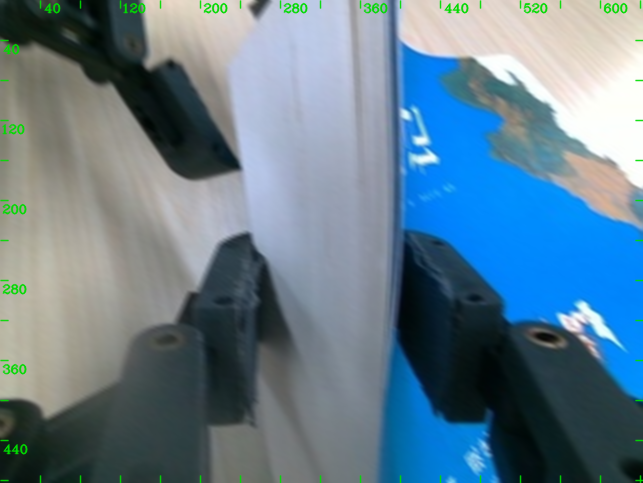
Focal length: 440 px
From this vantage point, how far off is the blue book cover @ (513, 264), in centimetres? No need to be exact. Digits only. 23
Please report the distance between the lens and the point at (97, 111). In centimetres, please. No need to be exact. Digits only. 20
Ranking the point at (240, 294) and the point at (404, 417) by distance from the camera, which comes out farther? point at (404, 417)
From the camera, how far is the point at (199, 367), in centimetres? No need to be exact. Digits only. 6
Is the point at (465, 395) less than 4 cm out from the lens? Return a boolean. false
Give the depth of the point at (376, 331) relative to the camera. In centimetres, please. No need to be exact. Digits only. 8
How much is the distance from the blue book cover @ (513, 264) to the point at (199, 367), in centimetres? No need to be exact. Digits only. 20
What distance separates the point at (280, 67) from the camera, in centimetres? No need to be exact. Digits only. 9
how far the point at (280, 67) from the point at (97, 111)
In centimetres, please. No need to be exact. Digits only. 16
